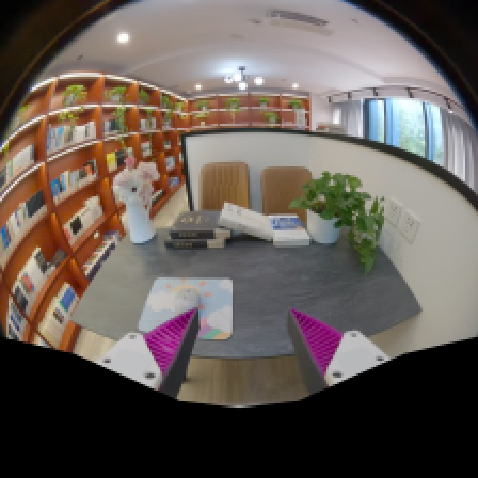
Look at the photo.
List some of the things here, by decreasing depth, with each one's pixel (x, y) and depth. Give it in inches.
1. green potted plant: [272, 116], 155.8 in
2. green potted plant: [233, 105], 152.0 in
3. green potted plant: [265, 101], 148.9 in
4. green potted plant: [295, 103], 146.0 in
5. gray curtain: [351, 112], 110.6 in
6. green potted plant: [144, 94], 73.9 in
7. brown chair: [220, 182], 58.9 in
8. brown chair: [280, 184], 49.3 in
9. black book: [188, 225], 28.3 in
10. black book: [176, 244], 27.3 in
11. white book: [231, 216], 27.3 in
12. white flower vase: [323, 231], 25.8 in
13. white wall socket: [393, 208], 21.0 in
14. green potted plant: [333, 203], 20.3 in
15. colorful mouse pad: [165, 299], 19.2 in
16. white computer mouse: [184, 299], 17.5 in

